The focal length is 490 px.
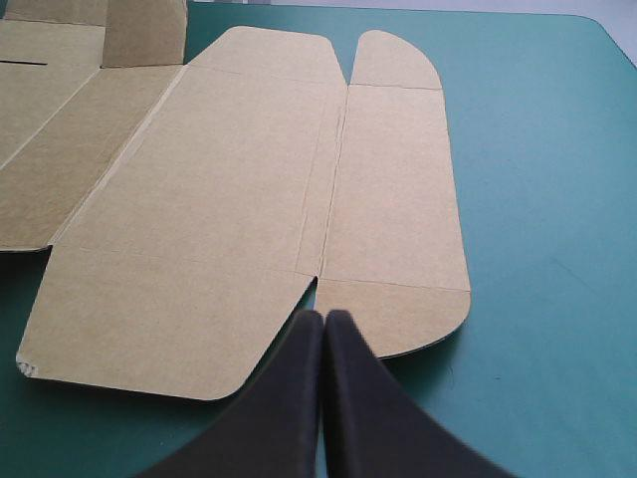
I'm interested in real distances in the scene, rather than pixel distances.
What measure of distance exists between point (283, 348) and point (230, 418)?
24 mm

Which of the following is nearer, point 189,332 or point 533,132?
point 189,332

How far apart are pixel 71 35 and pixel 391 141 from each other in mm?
404

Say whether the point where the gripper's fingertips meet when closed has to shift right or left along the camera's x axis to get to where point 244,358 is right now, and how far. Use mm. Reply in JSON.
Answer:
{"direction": "left", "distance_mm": 40}

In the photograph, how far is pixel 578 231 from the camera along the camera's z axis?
367 millimetres

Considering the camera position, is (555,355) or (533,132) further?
(533,132)

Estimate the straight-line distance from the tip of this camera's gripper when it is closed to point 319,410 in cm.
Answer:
2.0

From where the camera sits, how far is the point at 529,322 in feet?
1.007

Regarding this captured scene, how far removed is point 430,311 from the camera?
28.8 cm

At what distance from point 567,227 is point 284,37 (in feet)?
1.261

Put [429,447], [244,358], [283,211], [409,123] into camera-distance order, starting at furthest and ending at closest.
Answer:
1. [409,123]
2. [283,211]
3. [244,358]
4. [429,447]

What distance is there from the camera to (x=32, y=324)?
0.281 metres

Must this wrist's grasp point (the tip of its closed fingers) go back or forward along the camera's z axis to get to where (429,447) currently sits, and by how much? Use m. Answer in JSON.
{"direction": "back", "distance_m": 0.056}

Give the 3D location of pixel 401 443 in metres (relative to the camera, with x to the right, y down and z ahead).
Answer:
(0.011, 0.031, 0.067)

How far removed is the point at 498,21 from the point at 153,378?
2.029ft

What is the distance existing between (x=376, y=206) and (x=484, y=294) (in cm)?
9.3

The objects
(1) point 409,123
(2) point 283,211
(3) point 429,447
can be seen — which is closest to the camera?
(3) point 429,447

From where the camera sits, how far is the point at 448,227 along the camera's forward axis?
347 millimetres

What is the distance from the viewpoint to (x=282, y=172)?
0.380 m

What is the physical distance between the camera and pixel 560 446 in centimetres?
25.1

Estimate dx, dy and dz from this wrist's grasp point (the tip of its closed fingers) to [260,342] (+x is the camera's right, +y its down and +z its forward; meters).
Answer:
(-0.032, 0.037, 0.146)

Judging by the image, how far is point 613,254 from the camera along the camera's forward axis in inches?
13.76

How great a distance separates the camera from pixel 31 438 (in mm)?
251

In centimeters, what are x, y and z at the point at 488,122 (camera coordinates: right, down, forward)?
(16.4, -8.9, 47.6)

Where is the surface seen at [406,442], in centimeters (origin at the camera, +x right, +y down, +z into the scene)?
(1.2, 3.1, 6.8)

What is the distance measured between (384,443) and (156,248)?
0.272m

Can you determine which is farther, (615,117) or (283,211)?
(615,117)
